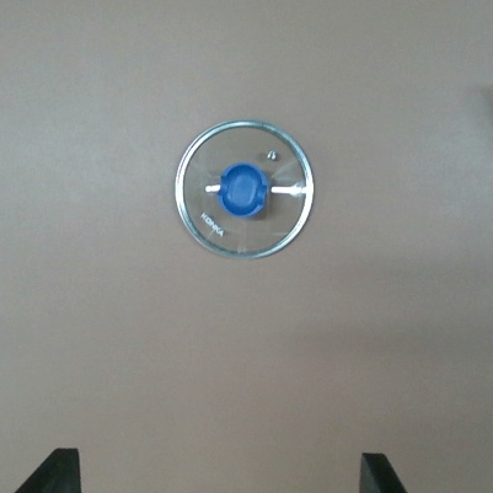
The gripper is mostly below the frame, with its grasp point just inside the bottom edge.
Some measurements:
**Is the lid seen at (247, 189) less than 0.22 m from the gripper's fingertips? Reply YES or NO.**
NO

